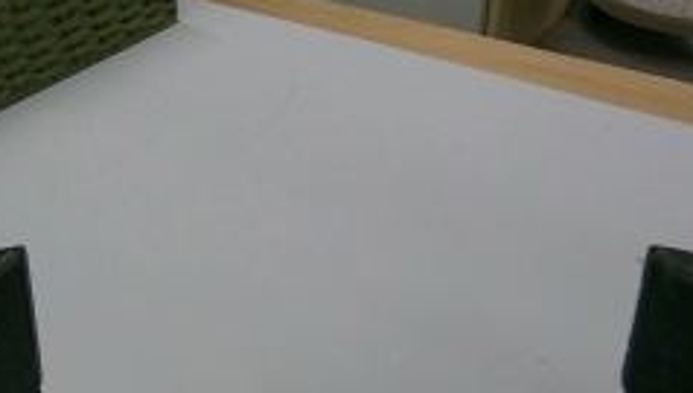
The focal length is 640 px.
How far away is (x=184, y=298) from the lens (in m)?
0.300

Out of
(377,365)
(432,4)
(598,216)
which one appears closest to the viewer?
(377,365)

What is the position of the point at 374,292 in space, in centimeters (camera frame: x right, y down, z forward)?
(1.2, 4.6, 30.4)

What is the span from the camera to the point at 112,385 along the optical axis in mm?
260

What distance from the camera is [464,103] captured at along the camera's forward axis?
17.25 inches

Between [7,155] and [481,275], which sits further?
[7,155]

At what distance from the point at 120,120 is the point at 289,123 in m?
0.119

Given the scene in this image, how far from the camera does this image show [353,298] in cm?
30.1

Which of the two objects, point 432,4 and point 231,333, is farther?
point 432,4

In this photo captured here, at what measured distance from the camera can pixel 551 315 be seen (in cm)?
29.3

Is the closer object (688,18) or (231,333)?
(231,333)

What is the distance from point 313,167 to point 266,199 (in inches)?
1.55

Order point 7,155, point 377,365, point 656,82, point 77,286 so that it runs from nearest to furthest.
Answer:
1. point 377,365
2. point 77,286
3. point 7,155
4. point 656,82

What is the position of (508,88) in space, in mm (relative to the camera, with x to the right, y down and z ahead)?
(109, -73, 454)

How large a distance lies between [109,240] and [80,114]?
0.146 metres

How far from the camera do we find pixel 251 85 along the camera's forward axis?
0.465 meters

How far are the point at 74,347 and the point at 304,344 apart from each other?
106 mm

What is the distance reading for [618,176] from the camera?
0.375 metres

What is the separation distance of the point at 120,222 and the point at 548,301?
0.741 feet

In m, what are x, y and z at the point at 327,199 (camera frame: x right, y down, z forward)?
(-0.012, 0.002, 0.360)

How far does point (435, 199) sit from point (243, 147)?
0.128 m

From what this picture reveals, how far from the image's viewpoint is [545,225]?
1.122 ft

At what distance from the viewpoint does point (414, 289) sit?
0.306m
